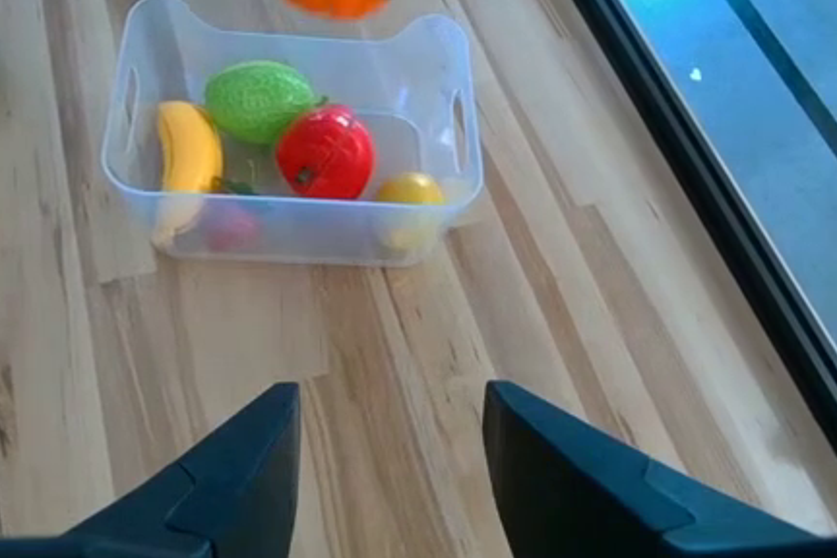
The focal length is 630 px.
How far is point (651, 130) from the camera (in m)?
0.472
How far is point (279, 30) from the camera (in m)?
0.477
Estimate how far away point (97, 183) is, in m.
0.402
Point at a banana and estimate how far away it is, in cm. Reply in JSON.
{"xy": [185, 130], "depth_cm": 38.0}
